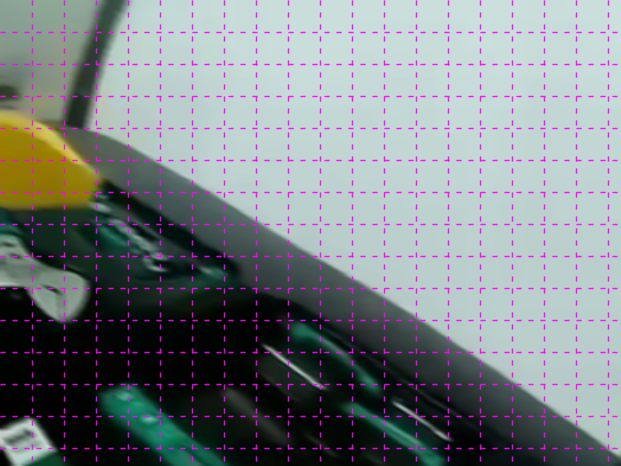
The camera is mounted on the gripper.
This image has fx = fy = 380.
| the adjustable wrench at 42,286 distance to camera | 15.4 centimetres. |
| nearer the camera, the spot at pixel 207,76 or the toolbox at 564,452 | The toolbox at 564,452. |
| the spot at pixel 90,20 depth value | 69.7 centimetres. |
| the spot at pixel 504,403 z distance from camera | 27.1 centimetres. |
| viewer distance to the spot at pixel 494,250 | 37.7 centimetres. |
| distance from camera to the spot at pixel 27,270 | 16.0 centimetres. |
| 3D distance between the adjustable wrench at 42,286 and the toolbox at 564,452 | 38.8 centimetres. |
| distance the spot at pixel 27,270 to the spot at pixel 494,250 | 40.8 centimetres. |
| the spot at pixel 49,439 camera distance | 8.9 centimetres. |
